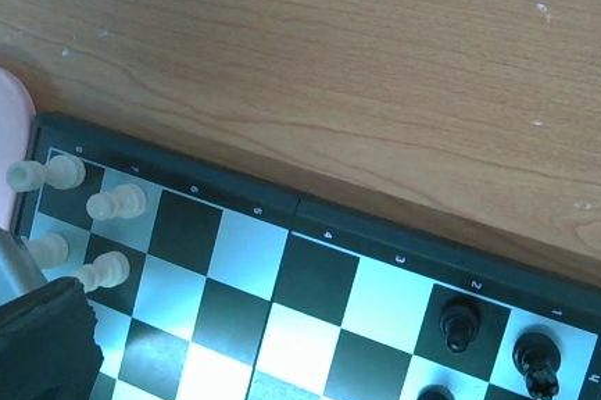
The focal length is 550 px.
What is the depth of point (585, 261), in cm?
22.2
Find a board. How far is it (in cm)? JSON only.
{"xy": [269, 332], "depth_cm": 23.7}
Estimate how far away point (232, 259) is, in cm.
24.1
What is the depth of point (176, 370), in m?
0.248
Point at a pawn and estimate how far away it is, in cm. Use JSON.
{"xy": [124, 203], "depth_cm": 23.9}
